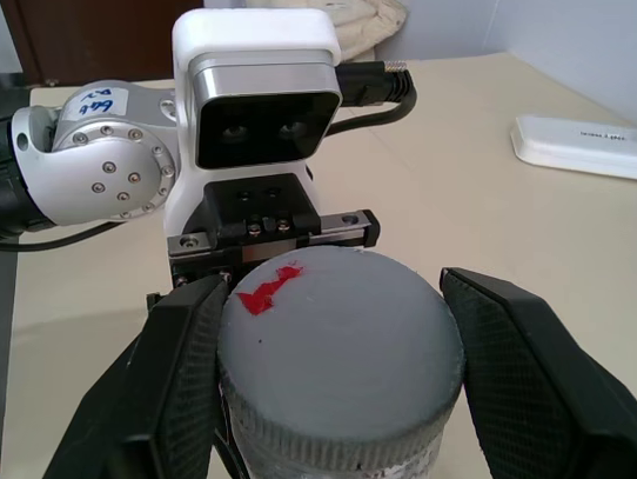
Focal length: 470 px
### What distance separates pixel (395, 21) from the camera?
106 cm.

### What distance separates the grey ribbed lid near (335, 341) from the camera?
9 cm.

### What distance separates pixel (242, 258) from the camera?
16 cm.

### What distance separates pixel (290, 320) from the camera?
9 cm.

